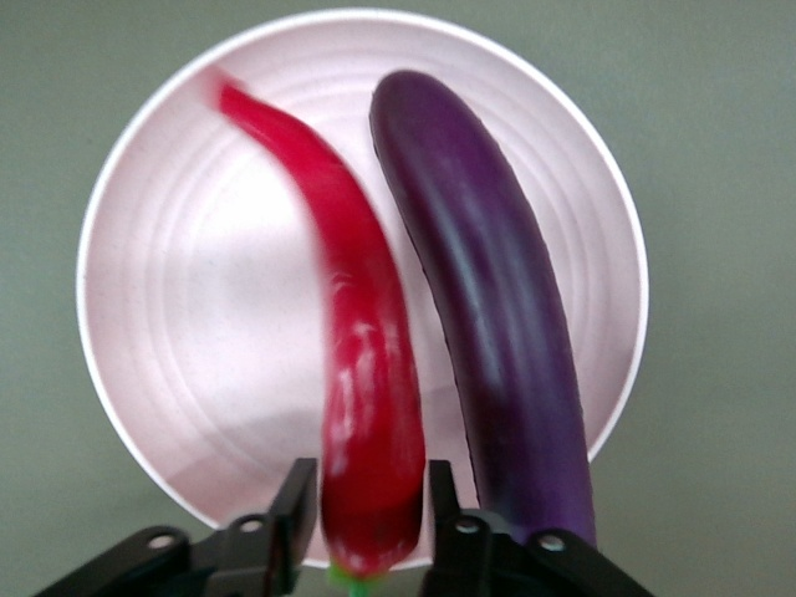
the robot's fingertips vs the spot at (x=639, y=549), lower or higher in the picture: Higher.
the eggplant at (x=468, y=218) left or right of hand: Right.
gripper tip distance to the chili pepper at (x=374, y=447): 1 in.
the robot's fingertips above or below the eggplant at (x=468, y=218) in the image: Below.
